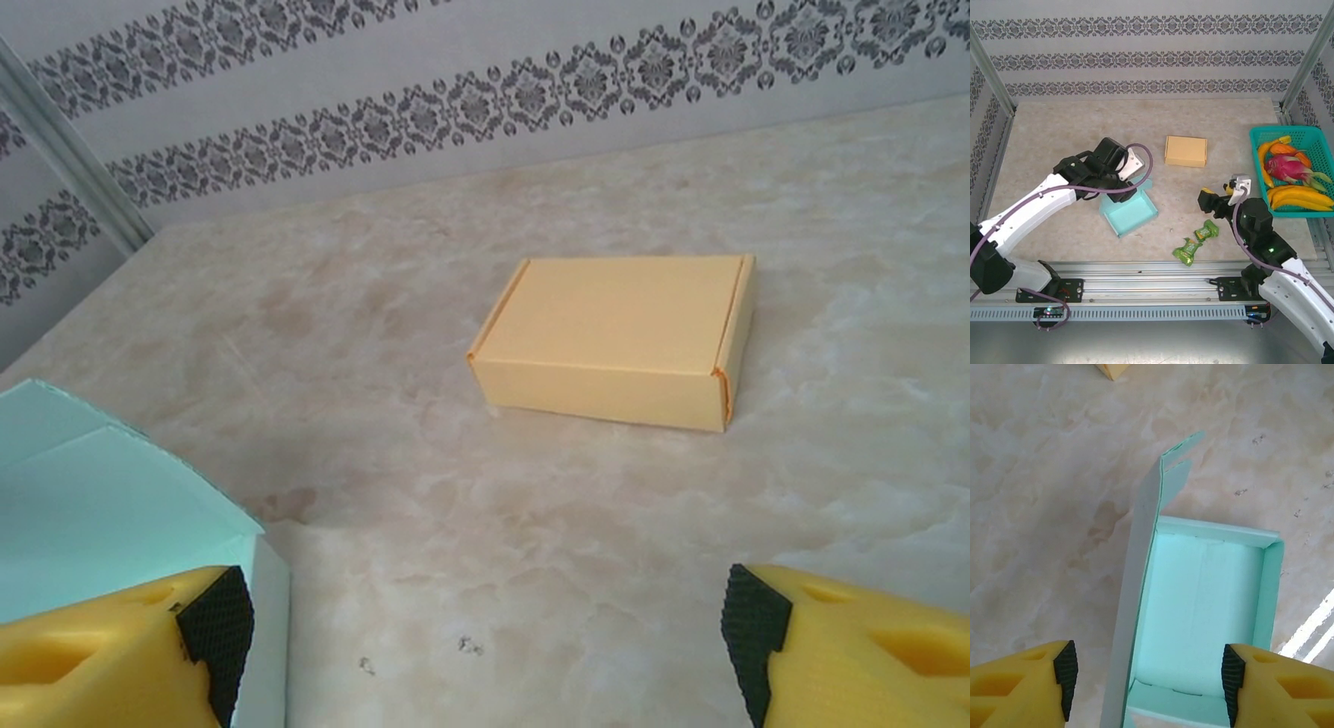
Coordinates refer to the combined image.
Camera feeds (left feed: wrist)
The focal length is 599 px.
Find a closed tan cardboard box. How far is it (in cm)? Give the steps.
Position in the image: (615, 341)
Edge pixels: (489, 320), (744, 344)
Size in pixels = √((744 - 489)² + (344 - 320)²) = 256 px
Actual size ≈ 15.4 cm
Depth = focal length · actual size / size in pixels = 599 · 15.4 / 256 = 36.0 cm
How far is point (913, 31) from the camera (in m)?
0.455
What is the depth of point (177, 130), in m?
0.730
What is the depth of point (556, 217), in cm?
53.5
